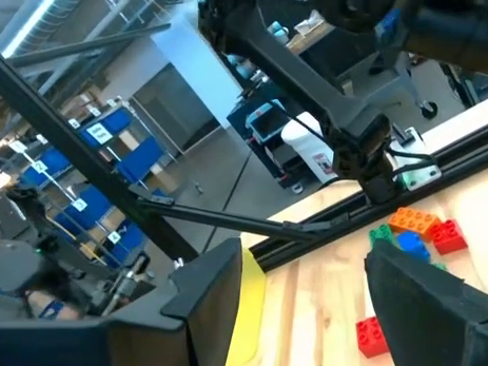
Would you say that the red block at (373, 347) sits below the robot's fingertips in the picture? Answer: Yes.
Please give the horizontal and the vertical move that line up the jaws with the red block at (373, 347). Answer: 3.6 inches right, 8.4 inches down.
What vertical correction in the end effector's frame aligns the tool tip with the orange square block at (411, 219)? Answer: 5.2 inches down.
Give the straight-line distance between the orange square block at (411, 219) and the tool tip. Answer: 14.8 inches.
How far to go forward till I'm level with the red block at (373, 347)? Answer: 6.9 inches.
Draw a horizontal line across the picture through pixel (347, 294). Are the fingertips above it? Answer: Yes.
